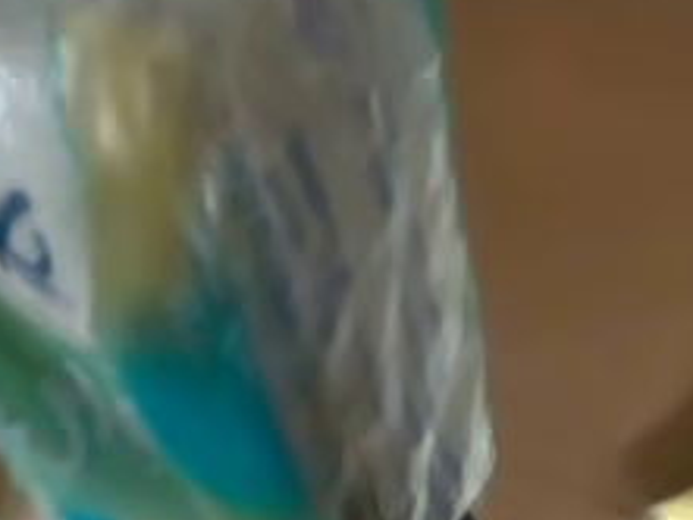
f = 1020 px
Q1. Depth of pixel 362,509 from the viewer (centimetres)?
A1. It's about 7 centimetres away.

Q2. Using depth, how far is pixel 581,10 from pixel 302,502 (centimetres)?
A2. roughly 39 centimetres

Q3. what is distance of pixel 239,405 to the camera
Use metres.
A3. Roughly 0.06 metres from the viewpoint.

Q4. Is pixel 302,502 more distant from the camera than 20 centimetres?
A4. no

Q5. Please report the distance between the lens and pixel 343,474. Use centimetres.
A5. 7 centimetres, roughly.

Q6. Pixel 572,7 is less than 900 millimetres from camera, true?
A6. yes

